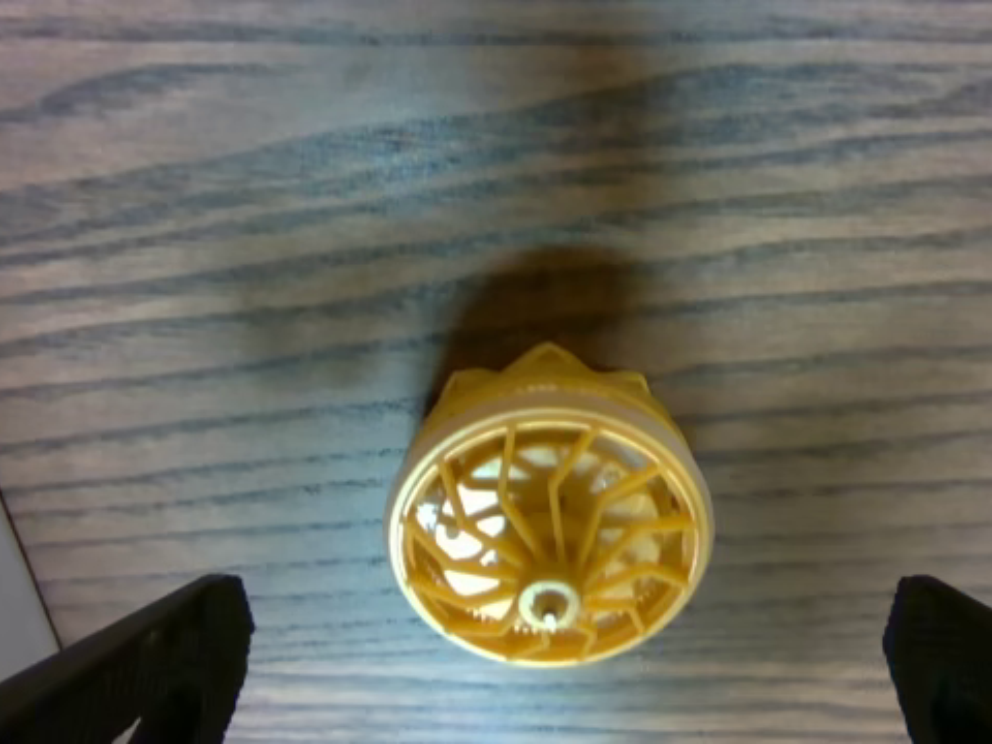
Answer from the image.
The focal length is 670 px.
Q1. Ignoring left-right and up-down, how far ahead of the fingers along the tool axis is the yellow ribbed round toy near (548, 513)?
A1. I'd say 1.0 cm.

